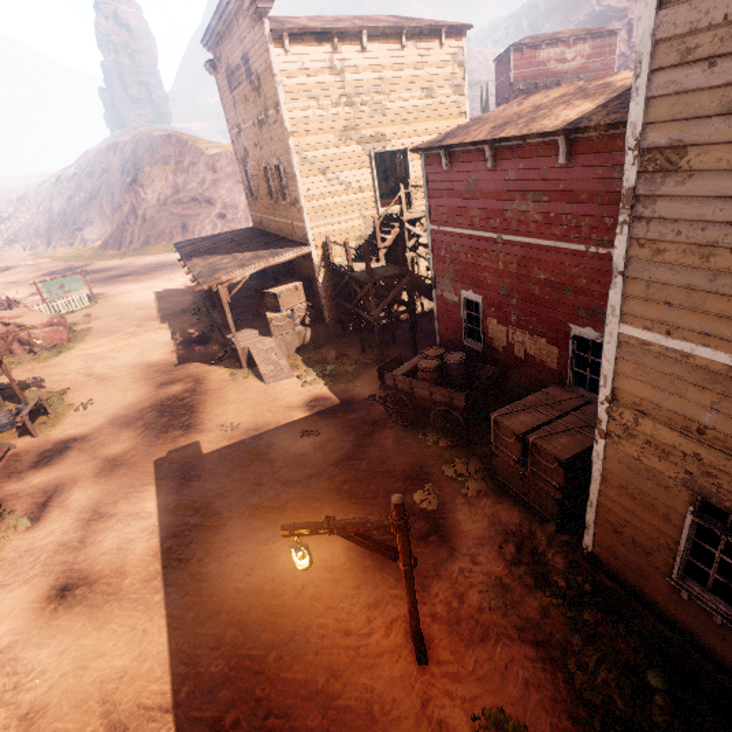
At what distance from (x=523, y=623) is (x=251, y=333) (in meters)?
15.5

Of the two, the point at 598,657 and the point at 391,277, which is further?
the point at 391,277

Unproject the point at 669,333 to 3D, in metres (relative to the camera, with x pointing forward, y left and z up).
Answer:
(4.50, -3.26, 0.35)

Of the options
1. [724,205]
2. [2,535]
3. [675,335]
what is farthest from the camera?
[2,535]

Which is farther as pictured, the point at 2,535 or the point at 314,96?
the point at 314,96

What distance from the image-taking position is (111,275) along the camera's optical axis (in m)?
43.0

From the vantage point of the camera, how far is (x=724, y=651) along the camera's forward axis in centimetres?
502

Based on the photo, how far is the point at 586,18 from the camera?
6561 centimetres

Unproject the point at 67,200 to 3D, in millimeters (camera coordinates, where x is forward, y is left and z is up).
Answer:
(70203, 45046, 25059)

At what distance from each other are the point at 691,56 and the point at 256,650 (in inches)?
378

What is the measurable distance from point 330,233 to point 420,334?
18.3 ft

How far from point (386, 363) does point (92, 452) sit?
31.7 feet

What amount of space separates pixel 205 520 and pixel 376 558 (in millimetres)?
4441

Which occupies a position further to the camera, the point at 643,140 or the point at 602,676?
the point at 602,676

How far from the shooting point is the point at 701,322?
4171 mm

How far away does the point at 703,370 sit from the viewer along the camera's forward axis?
429cm

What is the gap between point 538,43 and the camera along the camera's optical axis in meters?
41.4

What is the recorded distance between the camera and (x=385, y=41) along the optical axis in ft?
53.9

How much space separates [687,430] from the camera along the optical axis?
4.64 meters

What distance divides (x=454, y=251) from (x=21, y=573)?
513 inches

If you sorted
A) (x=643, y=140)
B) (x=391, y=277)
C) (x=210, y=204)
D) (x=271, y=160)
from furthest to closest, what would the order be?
(x=210, y=204) → (x=271, y=160) → (x=391, y=277) → (x=643, y=140)

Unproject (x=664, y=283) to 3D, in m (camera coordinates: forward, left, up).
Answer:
(4.40, -3.12, 0.85)

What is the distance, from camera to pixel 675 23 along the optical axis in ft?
12.0
